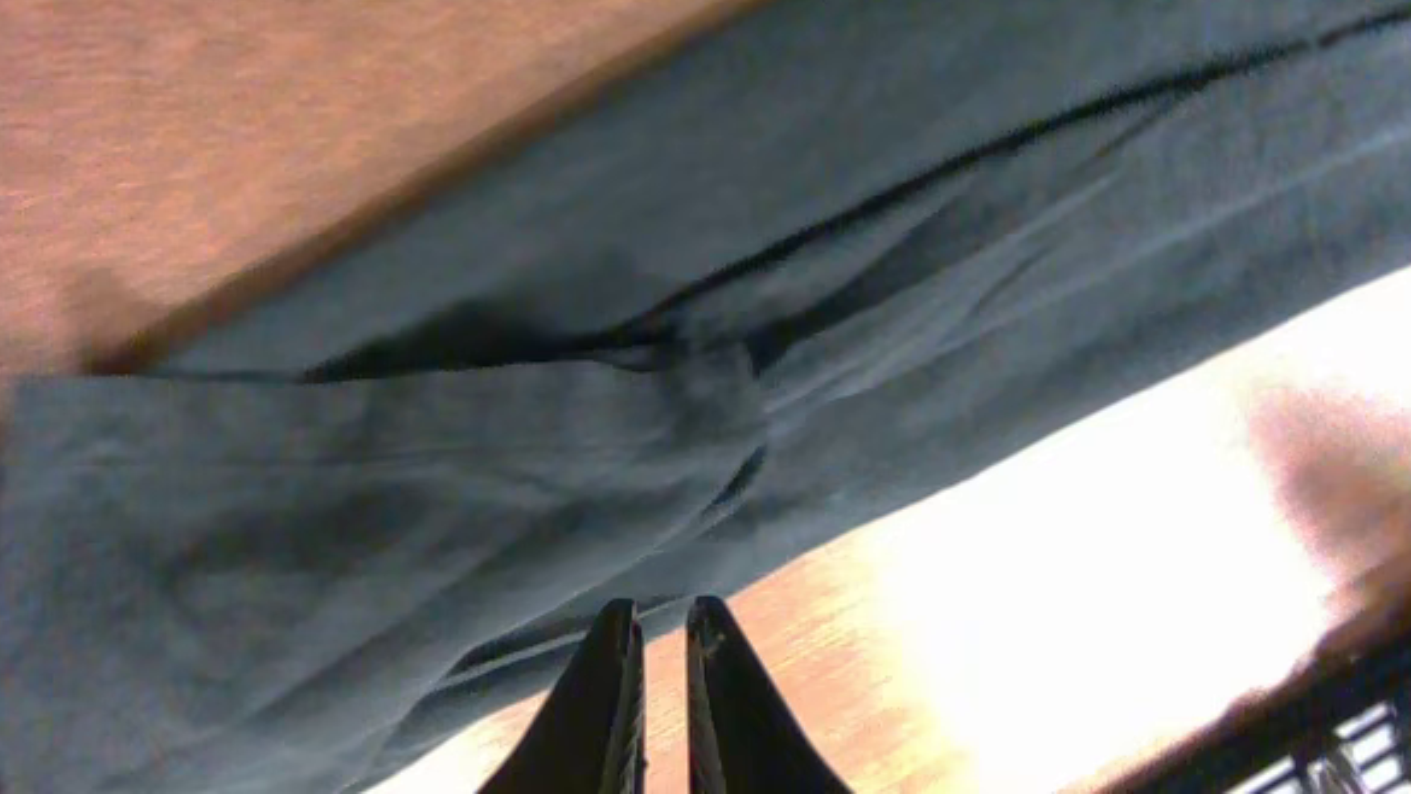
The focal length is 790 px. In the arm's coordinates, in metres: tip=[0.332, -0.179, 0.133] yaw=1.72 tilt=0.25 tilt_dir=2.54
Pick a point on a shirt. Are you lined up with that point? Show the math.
Shirt: pixel (502, 409)
Where the gripper would land: (585, 347)
Gap right in the picture ≈ -0.024 m
Gap up in the picture ≈ -0.015 m
Picture right, in the arm's axes = (cos(yaw), sin(yaw)) = (cos(1.72), sin(1.72)) = (-0.149, 0.989)
Picture up, in the arm's axes = (-sin(yaw), cos(yaw)) = (-0.989, -0.149)
Move = gap right * picture right + gap up * picture up = -0.024 * (-0.149, 0.989) + (-0.015) * (-0.989, -0.149) = (0.018, -0.022) m
Target = tip + move = (0.332, -0.179) + (0.018, -0.022) = (0.350, -0.201) m
Length of the move = sqrt(0.018^2 + (-0.022)^2) = 0.028 m
Lined up (within 0.02 m)? 0.028 >= 0.02, so no
